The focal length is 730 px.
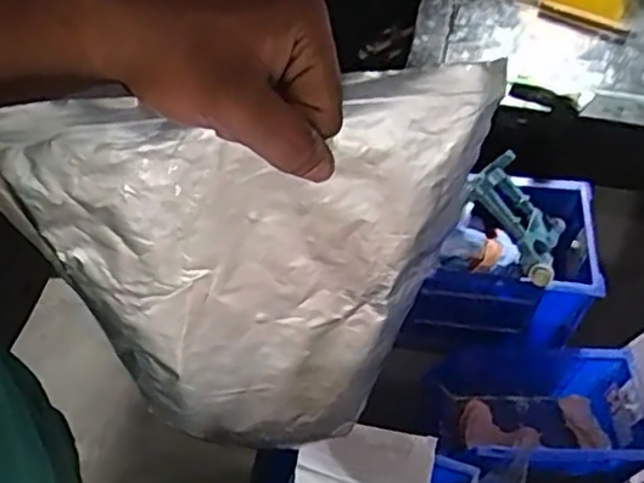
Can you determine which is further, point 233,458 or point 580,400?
point 233,458

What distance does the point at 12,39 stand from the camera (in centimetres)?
32.6

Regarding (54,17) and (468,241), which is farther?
(468,241)

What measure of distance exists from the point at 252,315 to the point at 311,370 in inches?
2.44

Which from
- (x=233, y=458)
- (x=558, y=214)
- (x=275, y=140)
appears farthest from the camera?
(x=233, y=458)

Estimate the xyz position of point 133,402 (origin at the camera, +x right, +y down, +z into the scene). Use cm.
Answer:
(-35.8, 30.5, 132.8)

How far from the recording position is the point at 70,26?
314 mm

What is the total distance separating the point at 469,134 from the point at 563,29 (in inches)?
20.83

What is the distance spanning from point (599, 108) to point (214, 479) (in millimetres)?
926

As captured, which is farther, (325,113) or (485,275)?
(485,275)

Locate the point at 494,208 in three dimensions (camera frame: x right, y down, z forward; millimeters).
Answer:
(147, -27, 669)

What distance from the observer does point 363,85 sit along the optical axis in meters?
0.33

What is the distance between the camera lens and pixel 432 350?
759 mm

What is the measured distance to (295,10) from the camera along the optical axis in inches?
12.06

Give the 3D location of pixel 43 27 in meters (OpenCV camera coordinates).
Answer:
(-0.126, -0.097, 0.318)

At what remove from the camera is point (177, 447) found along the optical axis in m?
1.33

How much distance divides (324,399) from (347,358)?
0.134 feet

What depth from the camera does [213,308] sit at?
15.90 inches

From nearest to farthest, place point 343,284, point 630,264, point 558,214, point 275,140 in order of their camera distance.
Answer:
point 275,140 → point 343,284 → point 558,214 → point 630,264

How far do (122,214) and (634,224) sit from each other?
2.118 feet

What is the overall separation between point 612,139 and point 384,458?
375 millimetres

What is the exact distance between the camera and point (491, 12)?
82.2 cm

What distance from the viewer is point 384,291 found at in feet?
1.35
